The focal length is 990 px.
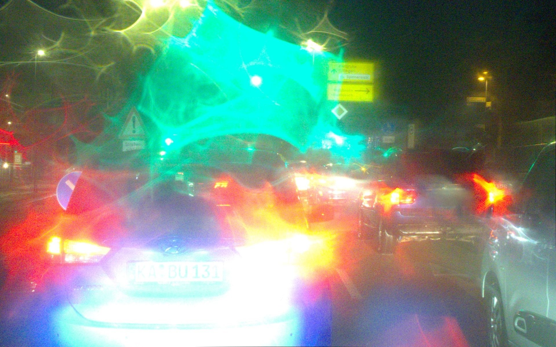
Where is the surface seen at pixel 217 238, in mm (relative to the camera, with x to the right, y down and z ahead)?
(-310, 362, 5283)

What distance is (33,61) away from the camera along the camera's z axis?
13661 mm

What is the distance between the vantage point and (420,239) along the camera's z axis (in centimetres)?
1515

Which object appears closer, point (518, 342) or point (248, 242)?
point (248, 242)

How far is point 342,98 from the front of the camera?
48.3 meters

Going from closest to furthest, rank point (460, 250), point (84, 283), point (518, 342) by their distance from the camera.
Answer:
point (84, 283) → point (518, 342) → point (460, 250)

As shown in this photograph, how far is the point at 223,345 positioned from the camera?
205 inches

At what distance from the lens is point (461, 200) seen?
49.7 feet

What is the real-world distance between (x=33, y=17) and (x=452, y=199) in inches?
264

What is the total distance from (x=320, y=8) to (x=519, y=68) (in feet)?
32.2

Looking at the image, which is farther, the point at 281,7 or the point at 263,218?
the point at 281,7

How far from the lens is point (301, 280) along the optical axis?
5.33 meters

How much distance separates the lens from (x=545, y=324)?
19.5 feet

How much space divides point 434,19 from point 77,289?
44019 mm

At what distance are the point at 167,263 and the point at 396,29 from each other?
43759mm

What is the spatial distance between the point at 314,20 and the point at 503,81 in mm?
9454

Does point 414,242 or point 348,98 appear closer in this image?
point 414,242

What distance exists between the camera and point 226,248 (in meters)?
5.32

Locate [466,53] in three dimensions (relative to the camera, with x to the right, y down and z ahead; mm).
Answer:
(9090, -5529, 47410)

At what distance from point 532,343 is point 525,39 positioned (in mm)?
41396

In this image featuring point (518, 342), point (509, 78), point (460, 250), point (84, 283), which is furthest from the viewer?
point (509, 78)

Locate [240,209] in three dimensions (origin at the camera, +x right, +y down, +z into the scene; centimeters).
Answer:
(-19, 21, 530)

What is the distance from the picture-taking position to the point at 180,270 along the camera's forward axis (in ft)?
17.2
